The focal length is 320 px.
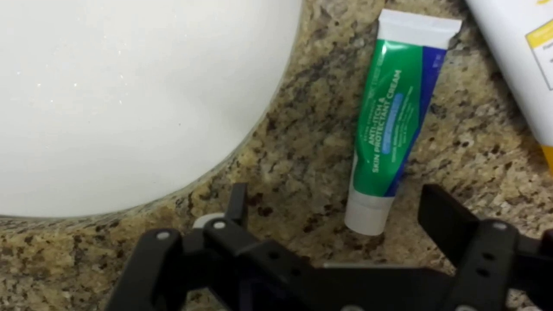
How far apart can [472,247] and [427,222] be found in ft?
0.189

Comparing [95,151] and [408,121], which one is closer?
[408,121]

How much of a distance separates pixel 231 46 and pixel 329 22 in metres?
0.051

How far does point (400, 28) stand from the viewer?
5.80 inches

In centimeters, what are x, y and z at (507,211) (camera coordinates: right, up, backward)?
(14.7, -3.5, -20.2)

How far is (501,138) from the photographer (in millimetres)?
180

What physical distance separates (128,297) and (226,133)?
113mm

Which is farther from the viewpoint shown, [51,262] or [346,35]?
[51,262]

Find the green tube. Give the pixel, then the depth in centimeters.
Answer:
(391, 116), 15.9 centimeters

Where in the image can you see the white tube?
[510, 64]

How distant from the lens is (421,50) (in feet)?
0.484

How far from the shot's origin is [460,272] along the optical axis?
84mm

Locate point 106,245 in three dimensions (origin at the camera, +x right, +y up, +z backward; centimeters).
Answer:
(-11.0, -5.8, -20.5)

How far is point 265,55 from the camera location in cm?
16.6

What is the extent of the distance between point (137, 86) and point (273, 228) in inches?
4.58

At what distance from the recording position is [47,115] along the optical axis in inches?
7.11

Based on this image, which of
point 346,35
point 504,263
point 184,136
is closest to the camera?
point 504,263

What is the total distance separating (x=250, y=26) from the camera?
0.160 meters

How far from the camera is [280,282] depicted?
8.1cm
